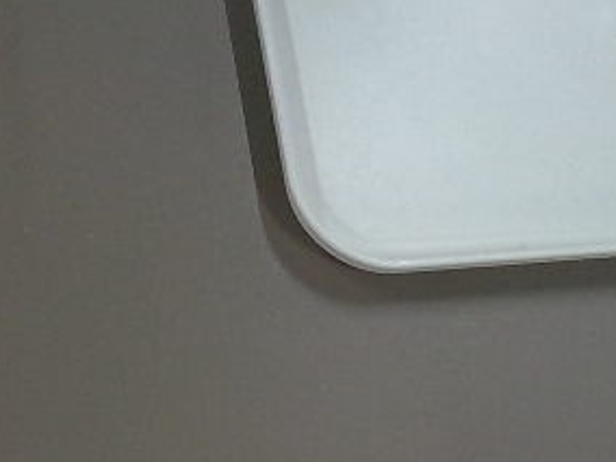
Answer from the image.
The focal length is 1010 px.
deeper object, the spot at pixel (x=116, y=300) vs the spot at pixel (x=400, y=81): spot at pixel (x=400, y=81)
depth to the spot at pixel (x=66, y=209) (centimetres): 32.6
the spot at pixel (x=74, y=174) ↔ the spot at pixel (x=445, y=48) distance (centimetres): 15.1
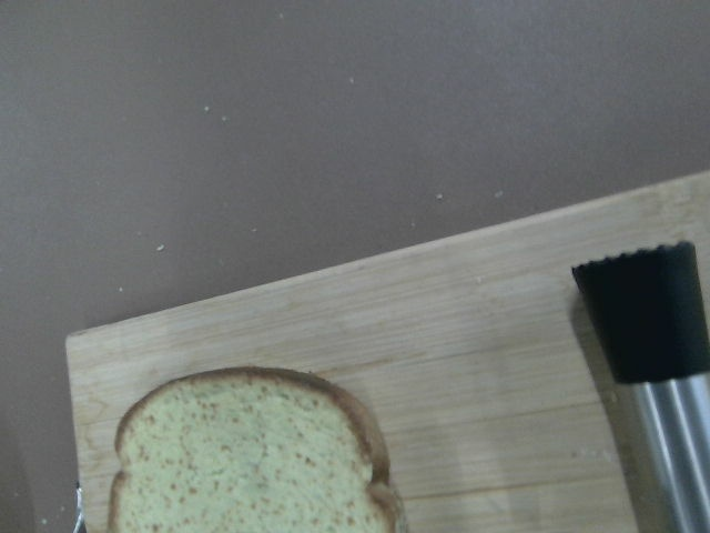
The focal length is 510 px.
deeper object, the spot at pixel (x=689, y=250) vs the spot at pixel (x=634, y=26): spot at pixel (x=634, y=26)
depth to the spot at pixel (x=670, y=159) (centimetres): 18.2
the spot at pixel (x=478, y=262) ↔ the spot at pixel (x=467, y=113) distance (centimetres): 6.3
